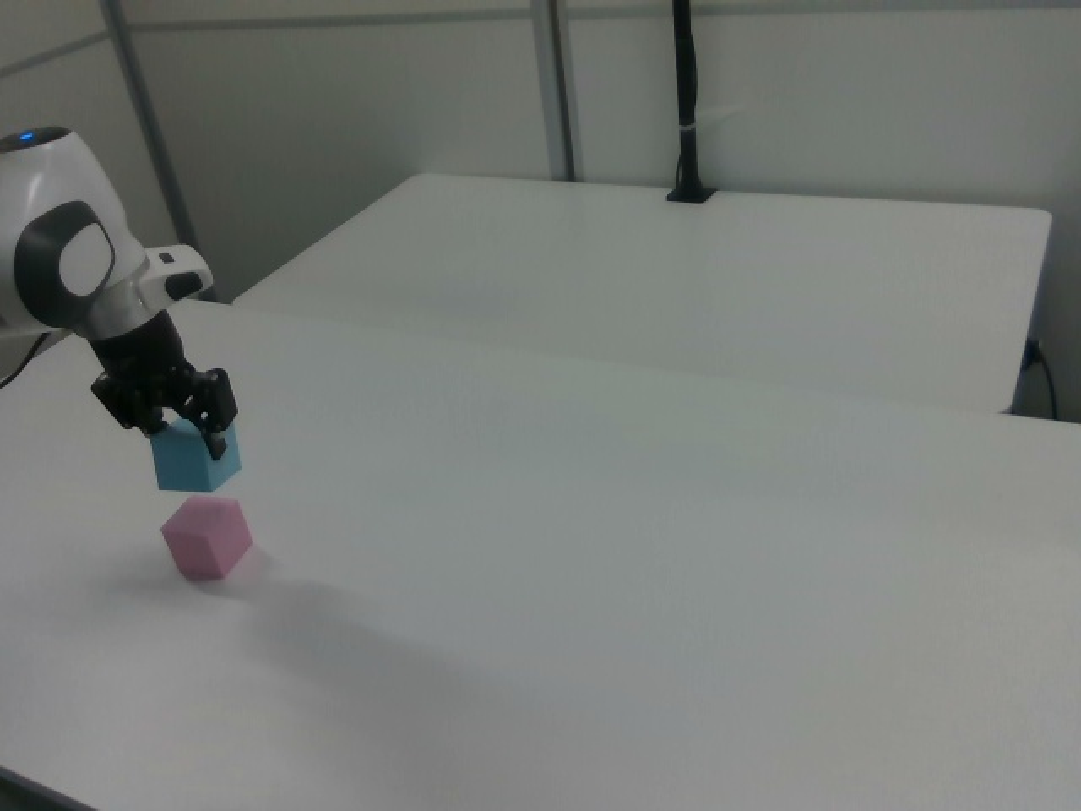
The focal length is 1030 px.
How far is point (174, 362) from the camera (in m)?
0.975
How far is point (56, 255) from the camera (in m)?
0.792
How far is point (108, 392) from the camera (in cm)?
102.0
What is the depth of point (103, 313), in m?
0.906
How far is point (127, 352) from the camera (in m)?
0.941
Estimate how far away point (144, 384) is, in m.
0.998
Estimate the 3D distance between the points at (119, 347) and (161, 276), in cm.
7.7
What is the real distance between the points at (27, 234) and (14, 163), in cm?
7.3
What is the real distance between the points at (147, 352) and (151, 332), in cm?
2.0
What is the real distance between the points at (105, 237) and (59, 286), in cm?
7.2
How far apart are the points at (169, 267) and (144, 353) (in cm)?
8.4
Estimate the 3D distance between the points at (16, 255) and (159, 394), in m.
0.239
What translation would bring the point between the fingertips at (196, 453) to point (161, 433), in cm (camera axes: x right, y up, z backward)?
-3.2, 2.1, 1.3
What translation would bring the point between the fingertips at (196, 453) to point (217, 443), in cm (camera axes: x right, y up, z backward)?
3.0, 1.2, 2.8
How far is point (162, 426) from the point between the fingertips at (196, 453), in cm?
4.4
